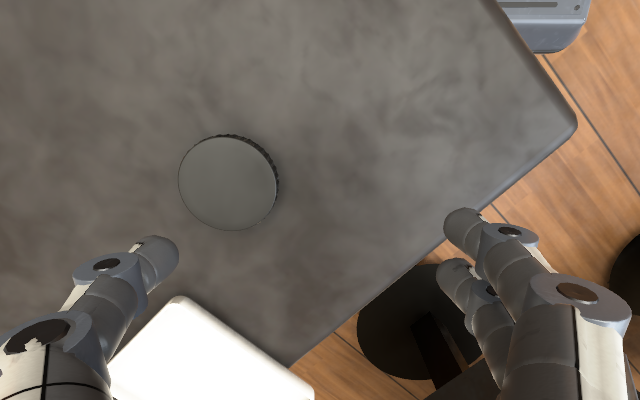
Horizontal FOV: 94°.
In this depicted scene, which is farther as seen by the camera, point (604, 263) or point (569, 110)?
point (604, 263)

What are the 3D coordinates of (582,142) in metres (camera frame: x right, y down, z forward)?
(0.872, -0.191, 0.998)

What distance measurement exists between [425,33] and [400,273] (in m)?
0.176

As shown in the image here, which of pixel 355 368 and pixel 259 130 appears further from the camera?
pixel 355 368

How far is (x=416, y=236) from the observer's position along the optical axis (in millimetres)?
236

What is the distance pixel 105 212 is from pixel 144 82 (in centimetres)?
10.2

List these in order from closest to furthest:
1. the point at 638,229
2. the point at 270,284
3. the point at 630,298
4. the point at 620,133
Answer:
the point at 270,284
the point at 620,133
the point at 638,229
the point at 630,298

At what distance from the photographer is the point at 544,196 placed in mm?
1056

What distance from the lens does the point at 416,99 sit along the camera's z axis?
20.4 cm

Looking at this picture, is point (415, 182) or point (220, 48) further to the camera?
point (415, 182)

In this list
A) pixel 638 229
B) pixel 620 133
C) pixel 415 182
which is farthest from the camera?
pixel 638 229

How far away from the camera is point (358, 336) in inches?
46.84

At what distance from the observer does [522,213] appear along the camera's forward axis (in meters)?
1.076

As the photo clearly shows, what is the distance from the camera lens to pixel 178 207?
0.740ft

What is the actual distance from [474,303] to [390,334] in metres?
1.213

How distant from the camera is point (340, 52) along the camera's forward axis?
194 millimetres

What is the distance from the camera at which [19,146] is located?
21.0cm

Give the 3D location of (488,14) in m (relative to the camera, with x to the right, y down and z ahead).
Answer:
(0.106, -0.116, 0.188)

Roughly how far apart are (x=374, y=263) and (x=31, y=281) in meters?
0.279

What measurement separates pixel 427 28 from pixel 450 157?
0.086 meters

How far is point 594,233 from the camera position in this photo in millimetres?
1105

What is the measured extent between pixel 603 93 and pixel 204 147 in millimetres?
1265

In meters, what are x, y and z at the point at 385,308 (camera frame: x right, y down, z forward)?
(0.251, 0.415, 1.149)
